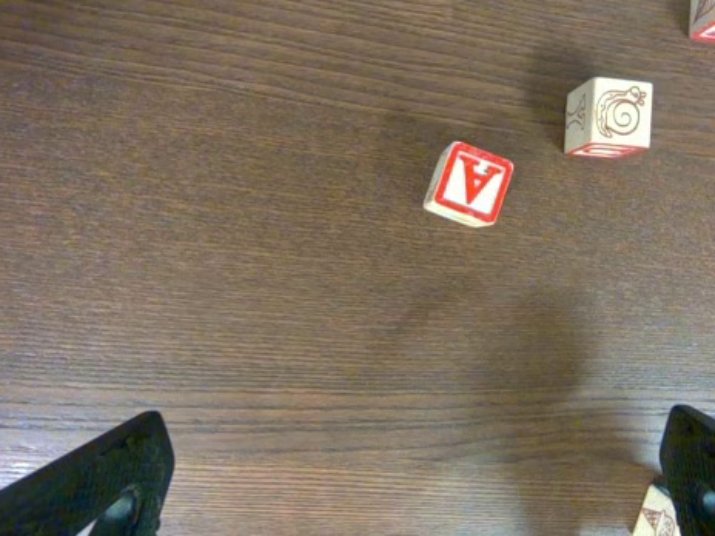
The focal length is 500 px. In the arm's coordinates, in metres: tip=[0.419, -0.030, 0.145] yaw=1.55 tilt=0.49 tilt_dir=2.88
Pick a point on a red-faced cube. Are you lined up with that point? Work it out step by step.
Red-faced cube: at (472, 179)
Going straight down, the gripper lands at: (377, 331)
Offset right in the picture ≈ 0.040 m
Offset up in the picture ≈ 0.072 m
Picture right, in the arm's axes = (cos(yaw), sin(yaw)) = (cos(1.55), sin(1.55)) = (0.021, 1.000)
Picture up, in the arm's axes = (-sin(yaw), cos(yaw)) = (-1.000, 0.021)
Move = offset right × picture right + offset up × picture up = 0.040 × (0.021, 1.000) + 0.072 × (-1.000, 0.021) = (-0.071, 0.042) m
New position = tip + move = (0.419, -0.030) + (-0.071, 0.042) = (0.348, 0.012) m
Length of the move = √((-0.071)² + 0.042²) = 0.082 m
Lined up (within 0.02 m)? 0.082 ≥ 0.02, so no
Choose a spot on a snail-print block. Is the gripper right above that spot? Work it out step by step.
Snail-print block: at (609, 105)
Going straight down, the gripper lands at: (377, 331)
Offset right in the picture ≈ 0.105 m
Offset up in the picture ≈ 0.109 m
Picture right, in the arm's axes = (cos(yaw), sin(yaw)) = (cos(1.55), sin(1.55)) = (0.021, 1.000)
Picture up, in the arm's axes = (-sin(yaw), cos(yaw)) = (-1.000, 0.021)
Move = offset right × picture right + offset up × picture up = 0.105 × (0.021, 1.000) + 0.109 × (-1.000, 0.021) = (-0.107, 0.107) m
New position = tip + move = (0.419, -0.030) + (-0.107, 0.107) = (0.312, 0.077) m
Length of the move = √((-0.107)² + 0.107²) = 0.151 m
Lined up (within 0.02 m)? 0.151 ≥ 0.02, so no
